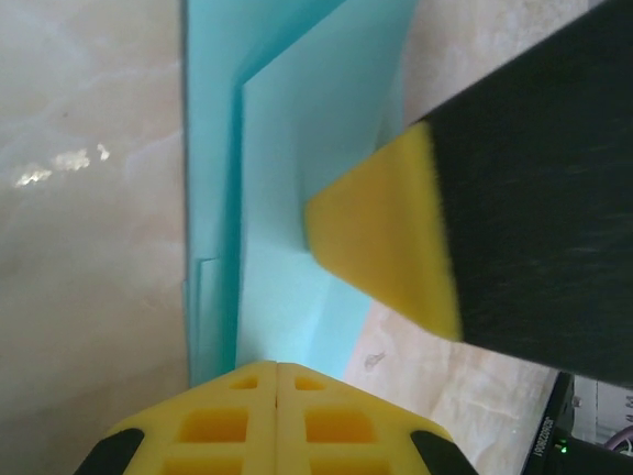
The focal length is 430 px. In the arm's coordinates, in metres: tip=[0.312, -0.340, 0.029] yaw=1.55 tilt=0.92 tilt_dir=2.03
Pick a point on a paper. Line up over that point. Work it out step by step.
Paper: pixel (348, 8)
Going straight down, the gripper lands at: (239, 370)
Error right in the picture ≈ 0.043 m
Error up in the picture ≈ 0.096 m
Picture right, in the arm's axes = (cos(yaw), sin(yaw)) = (cos(1.55), sin(1.55)) = (0.021, 1.000)
Picture up, in the arm's axes = (-sin(yaw), cos(yaw)) = (-1.000, 0.021)
Move = error right × picture right + error up × picture up = 0.043 × (0.021, 1.000) + 0.096 × (-1.000, 0.021) = (-0.095, 0.045) m
Target = tip + move = (0.312, -0.340) + (-0.095, 0.045) = (0.217, -0.295) m
Distance to move = √((-0.095)² + 0.045²) = 0.105 m
Already lined up (within 0.02 m)? 0.105 ≥ 0.02, so no
